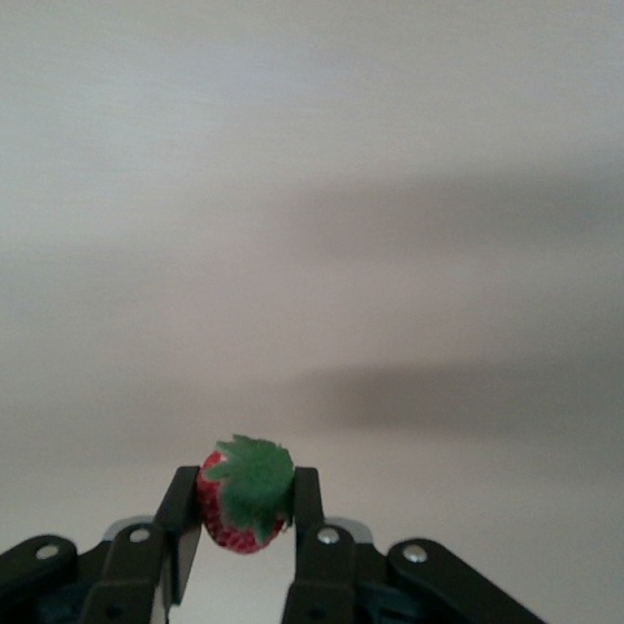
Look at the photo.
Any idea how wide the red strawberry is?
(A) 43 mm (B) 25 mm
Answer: B
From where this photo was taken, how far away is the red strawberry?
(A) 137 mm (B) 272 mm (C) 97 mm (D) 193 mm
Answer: A
